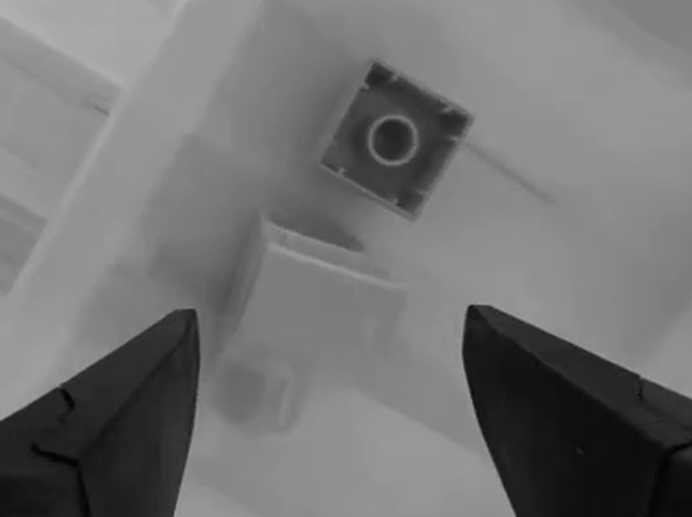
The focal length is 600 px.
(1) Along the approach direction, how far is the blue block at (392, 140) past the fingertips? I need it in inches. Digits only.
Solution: 2.4
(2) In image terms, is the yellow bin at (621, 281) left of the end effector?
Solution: No
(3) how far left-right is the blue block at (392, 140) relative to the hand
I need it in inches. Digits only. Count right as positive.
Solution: 0.7
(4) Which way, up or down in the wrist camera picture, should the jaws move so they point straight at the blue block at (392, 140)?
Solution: up
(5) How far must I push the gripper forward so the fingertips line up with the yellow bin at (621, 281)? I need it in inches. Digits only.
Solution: 3.2
